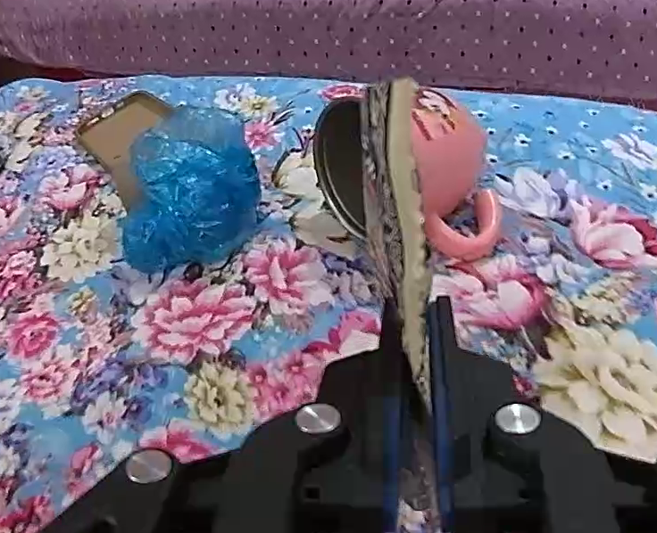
Query: Nearer to camera: the point at [554, 183], or the point at [403, 208]?
Result: The point at [403, 208]
Query: What distance is there between the blue bag at [190, 189] and the point at [120, 216]?
Result: 97 mm
Query: How much distance lies between the pink cup at [443, 155] and the flowered cloth at [636, 341], point to point?
Result: 127 mm
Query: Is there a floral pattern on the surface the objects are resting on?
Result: Yes, it has flowers.
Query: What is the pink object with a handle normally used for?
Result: It is normally used for holding drinks.
Query: Tell me how far into the scene the flowered cloth at [636, 341] sits, measured from the camera.
Result: 201 mm
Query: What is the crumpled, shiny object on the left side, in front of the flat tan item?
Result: It is a crumpled blue plastic bag.
